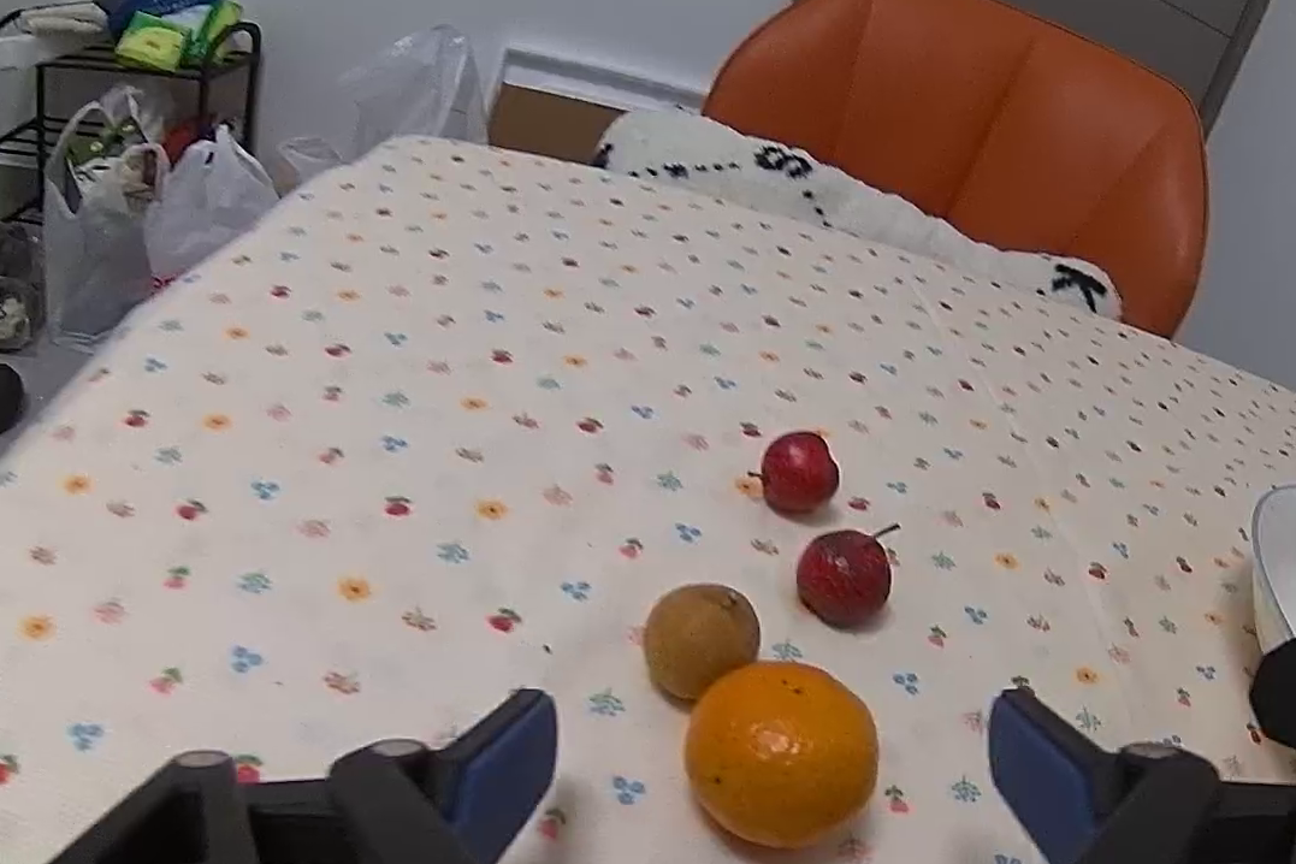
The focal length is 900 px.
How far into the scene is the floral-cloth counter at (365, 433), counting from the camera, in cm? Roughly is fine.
roughly 24 cm
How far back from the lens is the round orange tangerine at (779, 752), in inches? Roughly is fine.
roughly 6 in
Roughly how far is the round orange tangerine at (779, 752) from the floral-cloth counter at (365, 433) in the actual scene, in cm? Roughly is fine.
roughly 16 cm
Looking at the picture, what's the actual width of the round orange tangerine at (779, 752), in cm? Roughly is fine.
roughly 4 cm
